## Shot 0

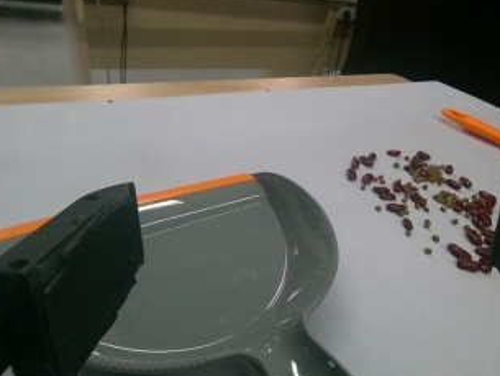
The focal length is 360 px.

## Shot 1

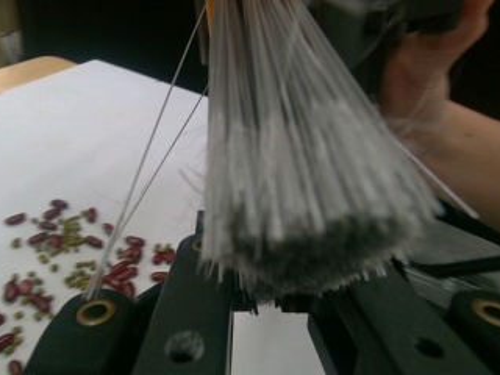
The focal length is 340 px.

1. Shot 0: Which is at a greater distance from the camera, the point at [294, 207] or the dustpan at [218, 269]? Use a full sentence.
Of the point at [294, 207] and the dustpan at [218, 269], the more remote from the camera is the point at [294, 207].
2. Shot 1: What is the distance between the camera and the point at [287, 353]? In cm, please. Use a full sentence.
The range from the camera to the point at [287, 353] is 23.1 cm.
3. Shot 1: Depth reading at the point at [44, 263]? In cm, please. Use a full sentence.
The estimated depth of the point at [44, 263] from the camera is 23.7 cm.
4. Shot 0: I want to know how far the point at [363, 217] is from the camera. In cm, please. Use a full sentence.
Relative to the camera, the point at [363, 217] sits at a depth of 27.3 cm.
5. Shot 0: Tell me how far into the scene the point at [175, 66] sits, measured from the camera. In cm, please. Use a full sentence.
The point at [175, 66] appears at a camera distance of 154.4 cm.
